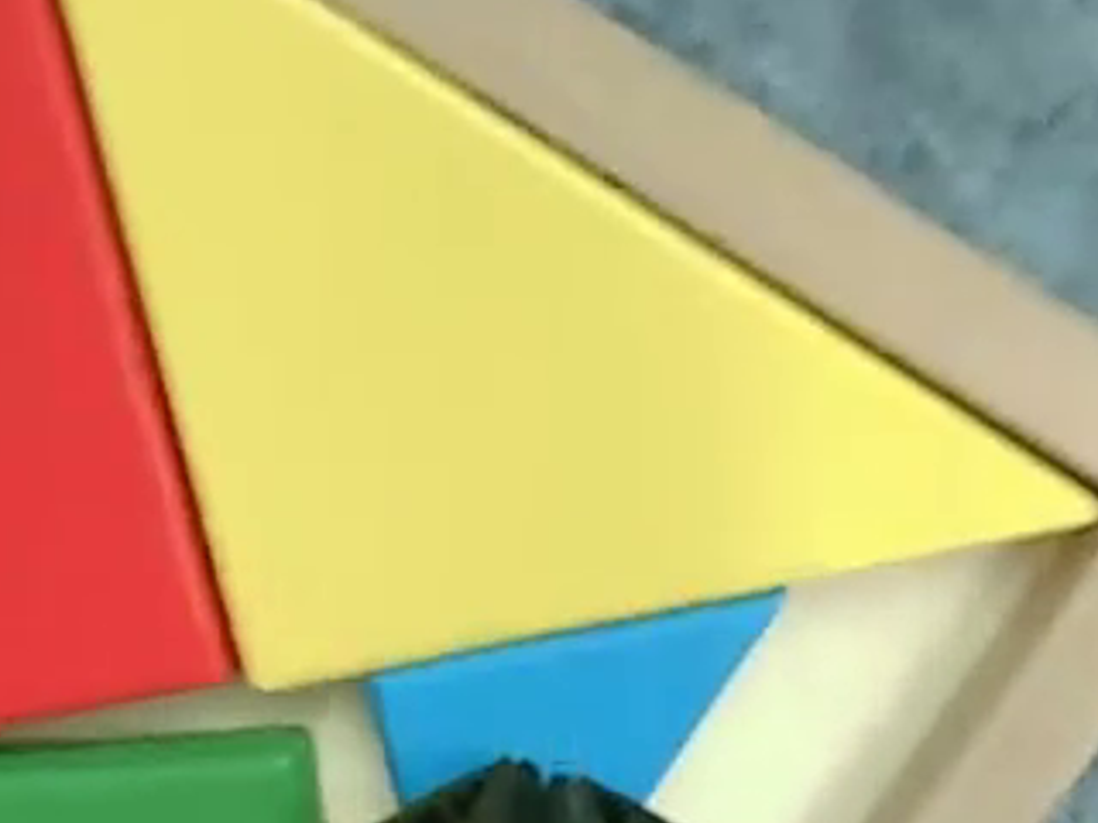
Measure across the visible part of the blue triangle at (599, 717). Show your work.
Real size ≈ 2.8 cm
Endpoints: (386, 761), (719, 693)
Apparent size = √((719 − 386)² + (761 − 693)²) = 340 px
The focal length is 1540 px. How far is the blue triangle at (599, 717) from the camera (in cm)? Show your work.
Depth = focal length × real size / apparent size = 1540 × 2.8 / 340 = 12.7 cm
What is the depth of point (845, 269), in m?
0.121
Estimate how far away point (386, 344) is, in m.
0.121
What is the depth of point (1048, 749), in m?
0.128
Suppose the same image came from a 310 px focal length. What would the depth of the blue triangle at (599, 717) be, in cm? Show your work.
Depth = focal length × real size / apparent size = 310 × 2.8 / 340 = 2.6 cm
